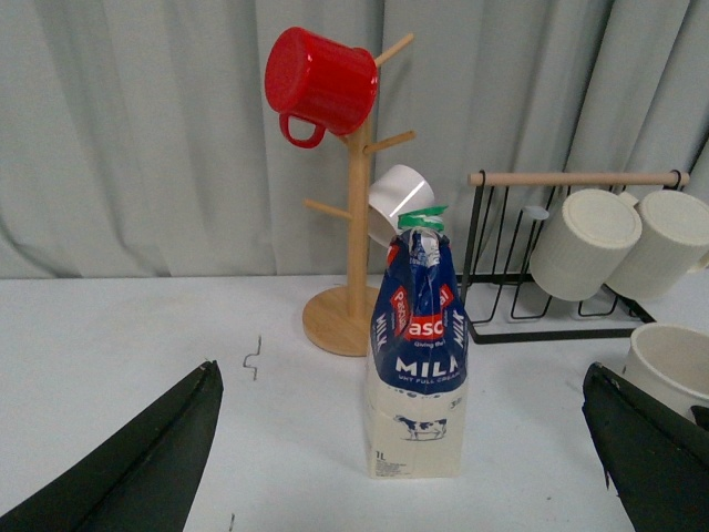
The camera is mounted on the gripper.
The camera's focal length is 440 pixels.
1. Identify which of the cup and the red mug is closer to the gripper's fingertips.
the red mug
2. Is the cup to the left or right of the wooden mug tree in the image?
right
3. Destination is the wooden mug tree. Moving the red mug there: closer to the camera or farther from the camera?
farther
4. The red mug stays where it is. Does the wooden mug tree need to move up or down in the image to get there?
up
